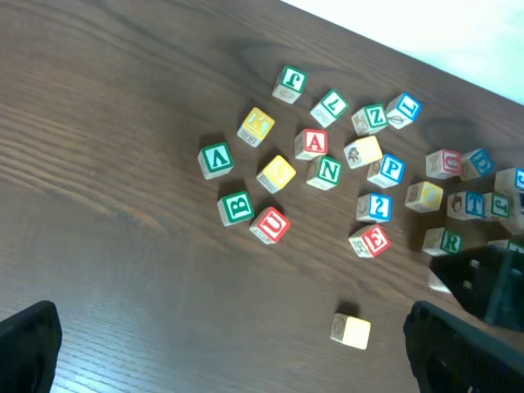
If I poke the right side of the blue-lettered block at [385, 173], as seen in the image, does it move closer to the wooden block at [257, 124]?
Answer:
yes
To bring the blue-lettered block at [385, 173] horizontally closer to the wooden block at [257, 124], is moving it leftward in the image the wrong way?
Answer:
no
Using top-left origin pixel coordinates, which of the red-bordered cube at [269, 227] or the wooden block at [257, 124] has the maximum vertical coordinate?
Answer:
the red-bordered cube
